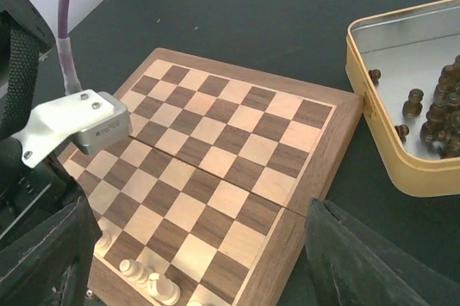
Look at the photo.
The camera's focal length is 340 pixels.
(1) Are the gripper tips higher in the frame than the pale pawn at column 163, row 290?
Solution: yes
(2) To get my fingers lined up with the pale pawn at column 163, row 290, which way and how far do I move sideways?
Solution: 2.4 centimetres left
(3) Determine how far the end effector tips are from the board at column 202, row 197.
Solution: roughly 22.9 centimetres
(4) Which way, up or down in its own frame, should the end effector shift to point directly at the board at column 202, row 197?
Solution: down
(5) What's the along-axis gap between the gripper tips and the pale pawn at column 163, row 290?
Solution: roughly 9.1 centimetres
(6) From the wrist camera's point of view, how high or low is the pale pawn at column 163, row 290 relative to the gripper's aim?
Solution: 16.1 centimetres down
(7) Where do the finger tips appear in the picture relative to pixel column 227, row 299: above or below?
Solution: above
